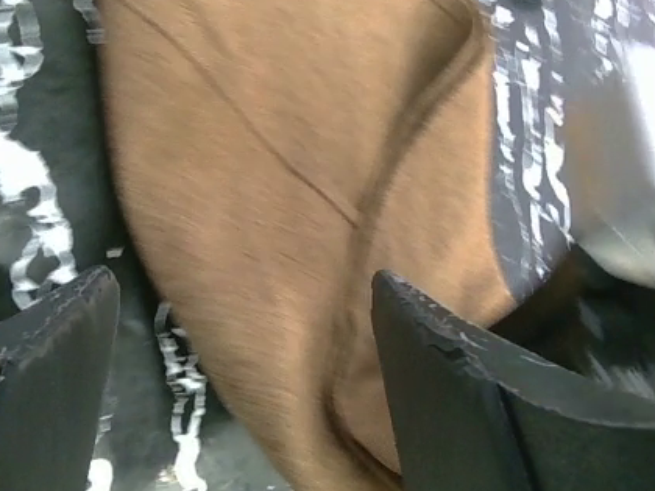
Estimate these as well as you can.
Q1. how much do we shift the wrist sideways to center the fingers on the brown napkin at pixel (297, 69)
Measure in inches.
A1. right 0.7 in

Q2. Where along the depth axis is the brown napkin, counting from the camera (inches)?
A2. 9.8 in

